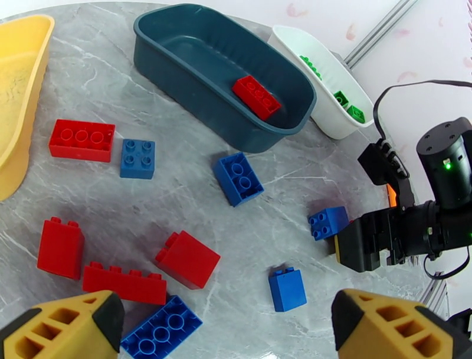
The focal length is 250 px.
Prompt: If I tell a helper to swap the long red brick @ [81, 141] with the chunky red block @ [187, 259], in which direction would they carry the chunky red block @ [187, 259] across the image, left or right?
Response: Left

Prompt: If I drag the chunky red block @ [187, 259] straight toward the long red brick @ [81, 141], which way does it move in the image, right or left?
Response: Left

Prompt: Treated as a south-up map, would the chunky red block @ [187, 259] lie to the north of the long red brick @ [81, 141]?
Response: Yes

